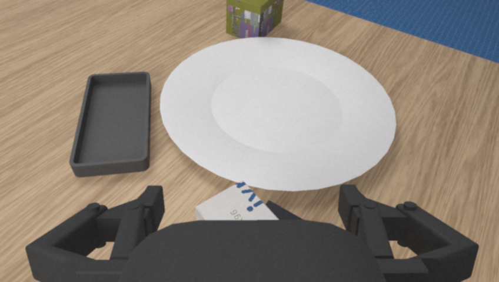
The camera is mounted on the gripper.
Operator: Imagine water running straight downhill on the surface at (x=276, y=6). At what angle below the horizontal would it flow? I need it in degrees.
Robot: 90
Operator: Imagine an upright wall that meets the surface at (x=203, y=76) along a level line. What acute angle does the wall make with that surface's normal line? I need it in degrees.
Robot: 12
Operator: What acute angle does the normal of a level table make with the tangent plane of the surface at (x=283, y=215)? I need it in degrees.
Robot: 90
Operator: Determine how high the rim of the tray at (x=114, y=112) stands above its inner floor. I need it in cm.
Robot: 1.2
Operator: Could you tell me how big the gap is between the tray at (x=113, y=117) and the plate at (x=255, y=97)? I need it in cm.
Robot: 1.1
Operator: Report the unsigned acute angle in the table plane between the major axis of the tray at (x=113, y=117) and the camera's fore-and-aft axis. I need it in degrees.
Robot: 13
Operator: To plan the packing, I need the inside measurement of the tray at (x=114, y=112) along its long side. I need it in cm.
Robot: 13.3
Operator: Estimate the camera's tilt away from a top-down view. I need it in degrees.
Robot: 44
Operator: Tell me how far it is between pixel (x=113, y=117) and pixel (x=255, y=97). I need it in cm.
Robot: 15.8
